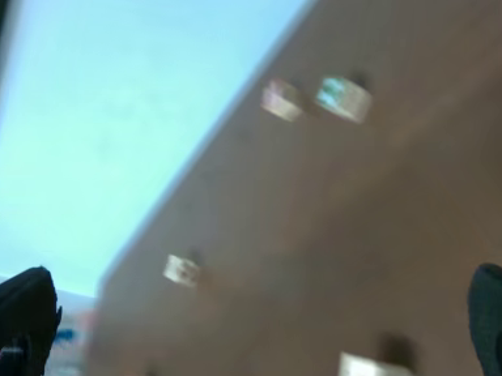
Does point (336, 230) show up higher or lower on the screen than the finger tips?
Higher.
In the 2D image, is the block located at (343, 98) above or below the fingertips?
Above.
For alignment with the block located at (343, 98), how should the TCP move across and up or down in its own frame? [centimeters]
Right by 7.8 cm, down by 5.4 cm.
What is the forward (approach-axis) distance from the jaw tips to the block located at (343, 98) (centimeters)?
30.5 cm.
